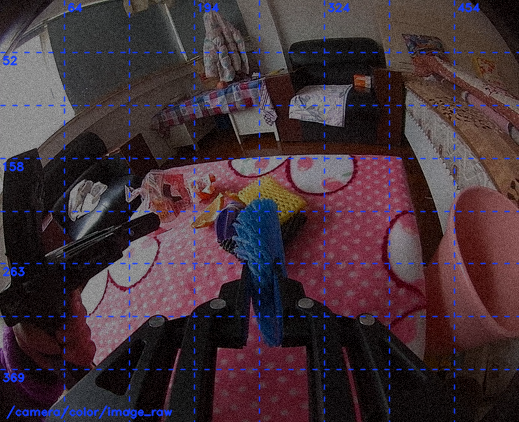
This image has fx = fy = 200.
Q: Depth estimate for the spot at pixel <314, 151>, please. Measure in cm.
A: 134.1 cm
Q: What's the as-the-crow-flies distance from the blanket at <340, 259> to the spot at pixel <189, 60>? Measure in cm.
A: 281.1 cm
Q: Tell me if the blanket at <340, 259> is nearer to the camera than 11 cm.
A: no
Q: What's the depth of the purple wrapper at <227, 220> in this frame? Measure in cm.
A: 20.6 cm
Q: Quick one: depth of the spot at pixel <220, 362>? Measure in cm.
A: 15.5 cm
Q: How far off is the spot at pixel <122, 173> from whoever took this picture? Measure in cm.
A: 106.5 cm
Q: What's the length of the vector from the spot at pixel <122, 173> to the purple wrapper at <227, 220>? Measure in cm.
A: 125.7 cm
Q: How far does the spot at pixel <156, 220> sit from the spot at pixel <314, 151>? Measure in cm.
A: 133.1 cm
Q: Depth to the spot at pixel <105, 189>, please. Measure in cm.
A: 101.1 cm
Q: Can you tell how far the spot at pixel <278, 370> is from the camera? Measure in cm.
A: 14.0 cm
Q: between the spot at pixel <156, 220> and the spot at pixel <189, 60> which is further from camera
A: the spot at pixel <189, 60>
